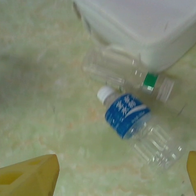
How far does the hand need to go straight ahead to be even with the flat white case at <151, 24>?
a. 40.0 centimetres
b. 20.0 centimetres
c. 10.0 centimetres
b.
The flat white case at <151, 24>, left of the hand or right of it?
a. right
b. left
a.
